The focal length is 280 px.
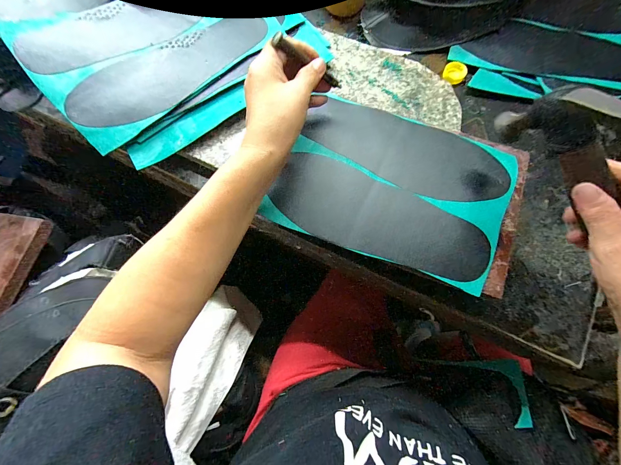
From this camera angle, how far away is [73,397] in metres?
0.167

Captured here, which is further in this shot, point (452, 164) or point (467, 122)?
point (467, 122)

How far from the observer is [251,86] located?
0.258m

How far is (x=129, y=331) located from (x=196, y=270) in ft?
0.220

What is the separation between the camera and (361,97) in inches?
15.03

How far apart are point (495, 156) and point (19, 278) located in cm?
72.7

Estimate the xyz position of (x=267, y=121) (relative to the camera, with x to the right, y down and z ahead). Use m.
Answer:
(-0.038, -0.099, 0.248)

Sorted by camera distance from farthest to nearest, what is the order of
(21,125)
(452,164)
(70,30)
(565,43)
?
(21,125), (565,43), (70,30), (452,164)

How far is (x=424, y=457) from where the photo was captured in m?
0.258

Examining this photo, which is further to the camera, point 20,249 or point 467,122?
point 20,249

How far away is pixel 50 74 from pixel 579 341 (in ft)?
2.226

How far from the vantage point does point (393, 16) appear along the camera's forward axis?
419mm

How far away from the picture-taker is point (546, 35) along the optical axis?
41.4cm

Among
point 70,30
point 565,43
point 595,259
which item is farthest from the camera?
point 565,43

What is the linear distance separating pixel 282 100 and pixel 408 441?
1.138 feet

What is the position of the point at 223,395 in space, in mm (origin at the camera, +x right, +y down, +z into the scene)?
(-130, 243, 415)

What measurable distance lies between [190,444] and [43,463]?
0.938 feet

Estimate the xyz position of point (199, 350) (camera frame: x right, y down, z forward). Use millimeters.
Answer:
(-162, 173, 405)

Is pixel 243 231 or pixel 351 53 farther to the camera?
pixel 351 53

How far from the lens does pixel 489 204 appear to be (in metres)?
0.300

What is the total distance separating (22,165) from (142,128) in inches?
22.70

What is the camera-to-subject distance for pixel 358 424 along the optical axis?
0.875ft

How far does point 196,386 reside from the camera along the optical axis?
0.386 m
